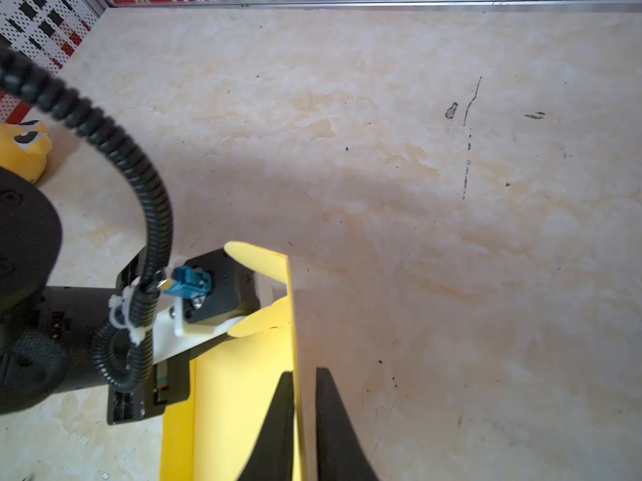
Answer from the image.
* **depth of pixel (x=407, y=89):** 12.7 in
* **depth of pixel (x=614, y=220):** 9.4 in
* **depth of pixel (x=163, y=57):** 17.5 in
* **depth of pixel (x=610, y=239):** 9.3 in
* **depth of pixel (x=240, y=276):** 5.5 in
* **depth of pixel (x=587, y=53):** 11.6 in
